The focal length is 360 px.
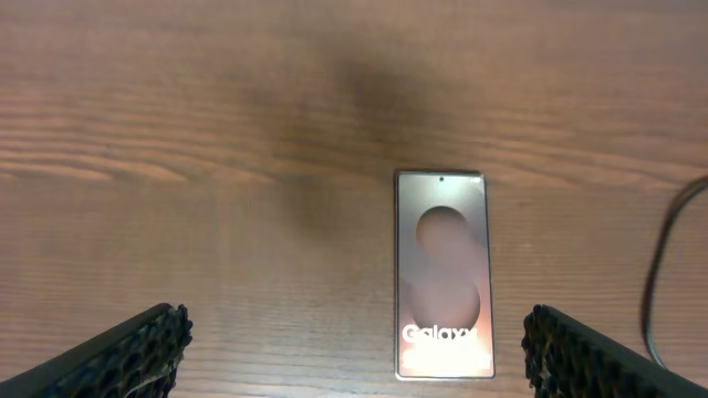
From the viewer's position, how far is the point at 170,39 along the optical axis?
0.32 meters

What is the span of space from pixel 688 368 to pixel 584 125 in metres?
0.22

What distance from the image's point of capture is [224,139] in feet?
1.00

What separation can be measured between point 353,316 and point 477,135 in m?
0.19

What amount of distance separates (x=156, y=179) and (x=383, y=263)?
0.20 m

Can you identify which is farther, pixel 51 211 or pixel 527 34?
pixel 527 34

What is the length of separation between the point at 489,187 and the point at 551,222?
61 mm

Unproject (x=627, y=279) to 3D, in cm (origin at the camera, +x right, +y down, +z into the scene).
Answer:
(23.1, 6.8, 30.4)

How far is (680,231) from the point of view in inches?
12.46

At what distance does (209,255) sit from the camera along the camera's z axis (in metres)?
0.28

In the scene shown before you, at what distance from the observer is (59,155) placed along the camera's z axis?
0.29m

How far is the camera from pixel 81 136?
0.30 metres

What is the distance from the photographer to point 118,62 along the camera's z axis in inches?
12.37

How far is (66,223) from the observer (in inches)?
11.07

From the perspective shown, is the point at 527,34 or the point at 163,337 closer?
the point at 163,337

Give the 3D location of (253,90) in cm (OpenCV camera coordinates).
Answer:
(-9.2, -9.7, 31.9)

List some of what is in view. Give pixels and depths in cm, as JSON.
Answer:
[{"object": "phone", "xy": [444, 271], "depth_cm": 28.6}]

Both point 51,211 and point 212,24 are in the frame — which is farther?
point 212,24
